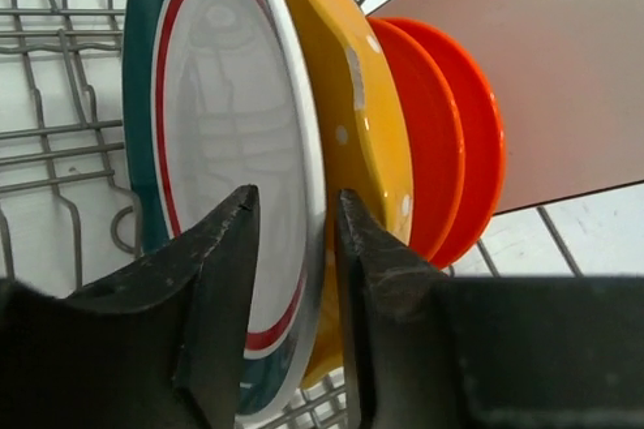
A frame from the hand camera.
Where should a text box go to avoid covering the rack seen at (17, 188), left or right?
Right.
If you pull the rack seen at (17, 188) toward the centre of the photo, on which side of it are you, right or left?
Right.
